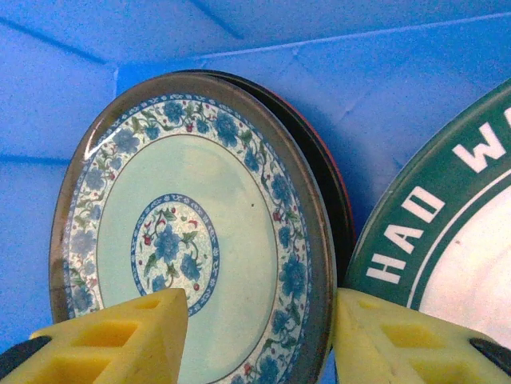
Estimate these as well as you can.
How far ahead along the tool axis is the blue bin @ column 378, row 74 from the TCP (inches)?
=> Something like 2.4 in.
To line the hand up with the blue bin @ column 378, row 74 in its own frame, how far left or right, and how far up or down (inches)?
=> The gripper should go 1.8 in right and 2.3 in up.
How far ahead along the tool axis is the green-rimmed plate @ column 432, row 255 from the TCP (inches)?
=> Something like 0.2 in.
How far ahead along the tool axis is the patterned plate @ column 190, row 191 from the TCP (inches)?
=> Something like 2.1 in.
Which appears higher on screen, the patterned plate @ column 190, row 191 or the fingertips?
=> In the image, the patterned plate @ column 190, row 191 appears higher than the fingertips.
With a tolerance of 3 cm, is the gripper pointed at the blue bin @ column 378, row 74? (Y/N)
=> N
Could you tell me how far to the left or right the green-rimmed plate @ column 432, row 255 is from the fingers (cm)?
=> Looks like 5.2 cm right.
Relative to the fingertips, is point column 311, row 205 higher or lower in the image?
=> Point column 311, row 205 is higher in the image.
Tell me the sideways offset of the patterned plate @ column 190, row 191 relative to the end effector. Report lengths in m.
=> Approximately 0.029 m left.
